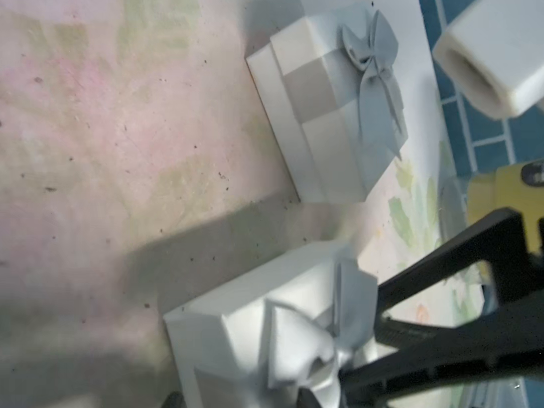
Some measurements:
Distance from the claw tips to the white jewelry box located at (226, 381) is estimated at 0.7 centimetres.
